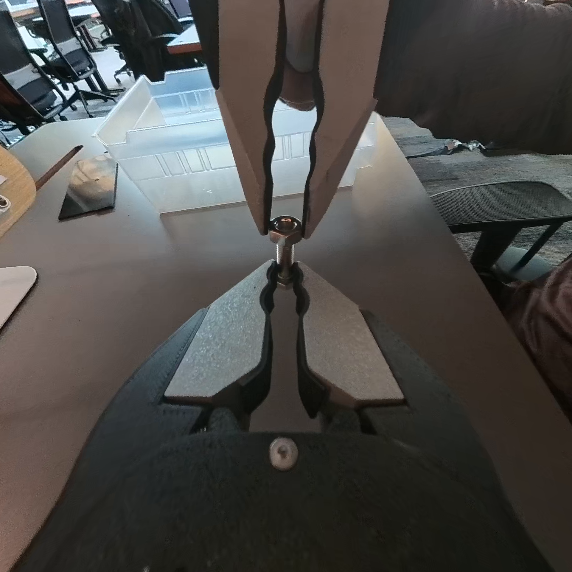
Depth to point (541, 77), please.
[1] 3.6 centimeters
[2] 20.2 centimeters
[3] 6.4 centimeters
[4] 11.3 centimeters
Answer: 2
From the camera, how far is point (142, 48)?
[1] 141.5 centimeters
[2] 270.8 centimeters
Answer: 1
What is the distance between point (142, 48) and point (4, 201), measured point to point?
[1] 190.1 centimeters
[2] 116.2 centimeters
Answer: 1
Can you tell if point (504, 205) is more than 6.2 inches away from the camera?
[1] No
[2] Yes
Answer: 2
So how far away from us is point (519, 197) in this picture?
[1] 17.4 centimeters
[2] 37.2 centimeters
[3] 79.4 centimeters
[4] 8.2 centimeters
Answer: 2
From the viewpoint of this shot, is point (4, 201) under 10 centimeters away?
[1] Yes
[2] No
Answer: 2
